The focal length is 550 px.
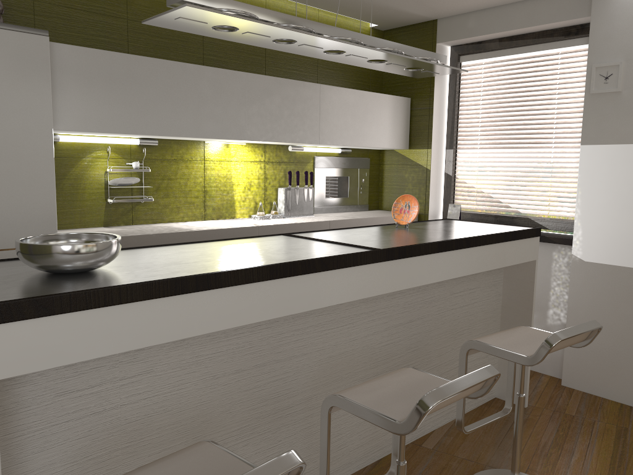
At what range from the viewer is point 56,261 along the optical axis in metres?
1.62

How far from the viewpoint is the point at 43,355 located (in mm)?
1424

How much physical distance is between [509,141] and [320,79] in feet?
5.15

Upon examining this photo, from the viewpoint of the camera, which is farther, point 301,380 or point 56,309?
point 301,380

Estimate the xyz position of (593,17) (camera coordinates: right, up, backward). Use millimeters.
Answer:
(1753, 1396, -3473)

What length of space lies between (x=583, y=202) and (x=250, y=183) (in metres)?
2.29

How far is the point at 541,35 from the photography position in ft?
13.1

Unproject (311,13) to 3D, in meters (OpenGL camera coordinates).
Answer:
(-0.04, 1.74, -4.25)

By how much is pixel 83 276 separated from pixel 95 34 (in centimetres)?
206

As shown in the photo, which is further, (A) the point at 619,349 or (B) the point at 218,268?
(A) the point at 619,349

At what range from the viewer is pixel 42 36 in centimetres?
256

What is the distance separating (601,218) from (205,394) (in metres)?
2.79

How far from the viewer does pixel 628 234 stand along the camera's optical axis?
3.42 m

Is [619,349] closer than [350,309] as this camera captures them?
No

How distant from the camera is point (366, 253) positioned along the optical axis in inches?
88.2

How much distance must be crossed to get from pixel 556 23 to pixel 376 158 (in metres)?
1.78

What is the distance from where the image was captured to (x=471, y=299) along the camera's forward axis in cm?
325

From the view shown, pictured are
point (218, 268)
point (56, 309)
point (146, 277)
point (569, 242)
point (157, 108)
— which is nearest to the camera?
point (56, 309)

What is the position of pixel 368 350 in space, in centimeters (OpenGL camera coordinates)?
(25, -55, -264)

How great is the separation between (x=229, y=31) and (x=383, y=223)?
2.54 metres

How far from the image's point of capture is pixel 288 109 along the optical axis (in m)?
3.78

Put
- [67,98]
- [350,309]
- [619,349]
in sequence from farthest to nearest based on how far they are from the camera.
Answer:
[619,349] → [67,98] → [350,309]

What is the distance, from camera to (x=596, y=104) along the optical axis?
11.5 ft
